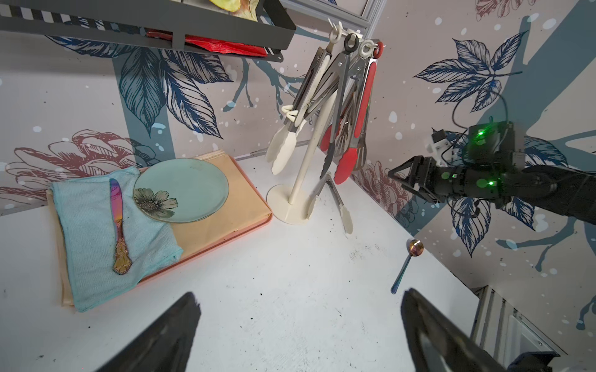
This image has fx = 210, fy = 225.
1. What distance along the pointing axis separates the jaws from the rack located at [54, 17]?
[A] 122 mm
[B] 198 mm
[B]
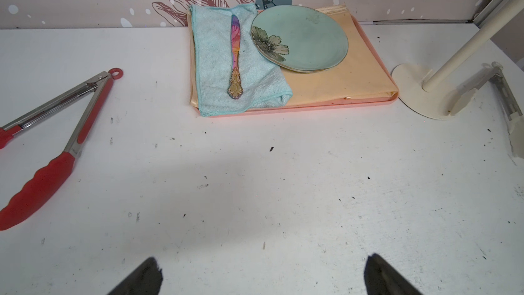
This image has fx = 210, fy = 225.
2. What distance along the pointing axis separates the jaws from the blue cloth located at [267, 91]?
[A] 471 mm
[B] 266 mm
[B]
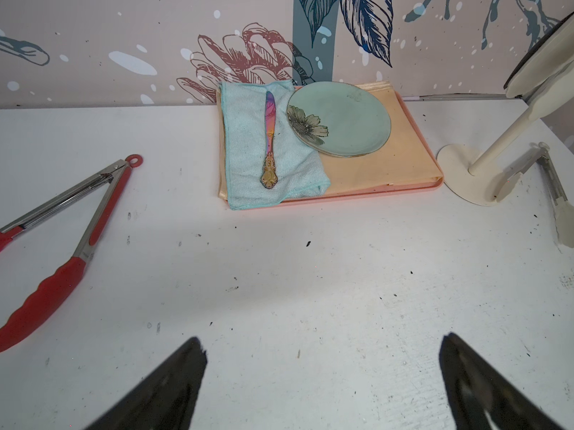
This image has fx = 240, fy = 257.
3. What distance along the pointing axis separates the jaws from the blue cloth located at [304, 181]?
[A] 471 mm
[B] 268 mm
[B]
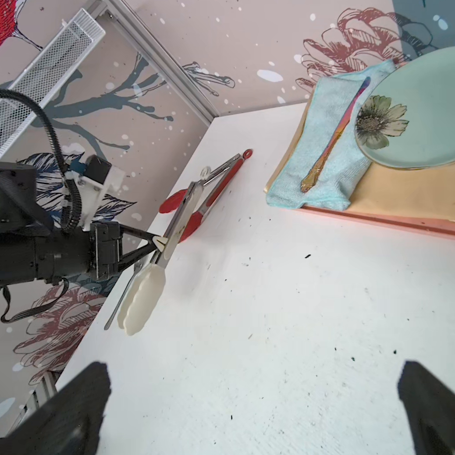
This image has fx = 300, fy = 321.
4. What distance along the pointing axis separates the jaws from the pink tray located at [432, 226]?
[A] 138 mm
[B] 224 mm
[B]
